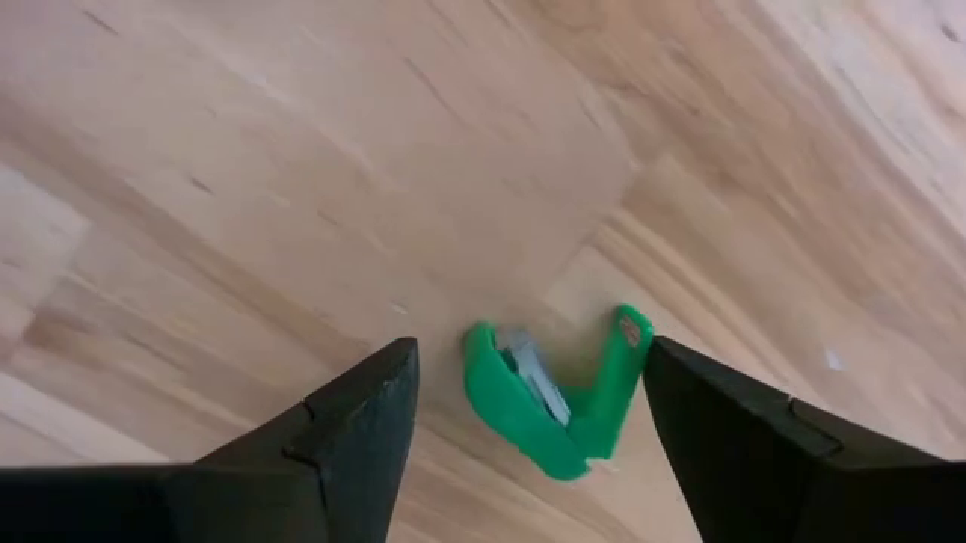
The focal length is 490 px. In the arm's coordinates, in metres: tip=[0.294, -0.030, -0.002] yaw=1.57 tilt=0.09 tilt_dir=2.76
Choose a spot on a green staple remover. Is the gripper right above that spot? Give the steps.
Green staple remover: at (562, 423)
Where the gripper would land: (535, 346)
Gap right in the image ≈ 0.006 m
Gap up in the image ≈ -0.018 m
Image right, in the arm's axes = (cos(yaw), sin(yaw)) = (cos(1.57), sin(1.57)) = (0.001, 1.000)
Image up, in the arm's axes = (-sin(yaw), cos(yaw)) = (-1.000, 0.001)
Move = gap right · image right + gap up · image up = 0.006 · (0.001, 1.000) + (-0.018) · (-1.000, 0.001) = (0.018, 0.006) m
Goal = tip + move = (0.294, -0.030) + (0.018, 0.006) = (0.312, -0.024) m
Length of the move = √(0.018² + 0.006²) = 0.019 m
Lined up (within 0.02 m)? 0.019 < 0.02, so yes
